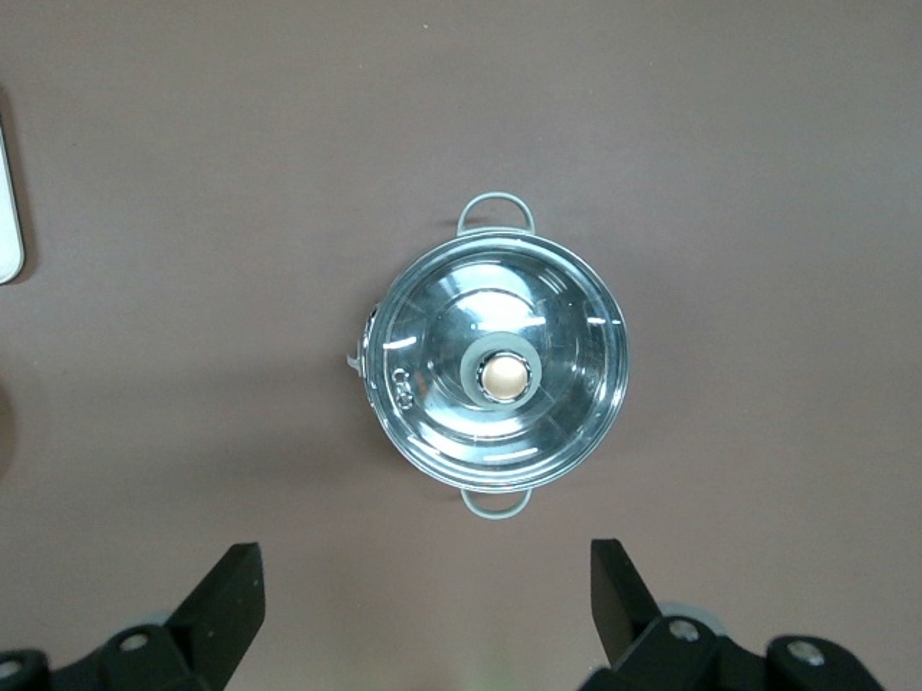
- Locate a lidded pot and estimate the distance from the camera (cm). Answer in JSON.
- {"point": [494, 373], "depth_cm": 45.7}
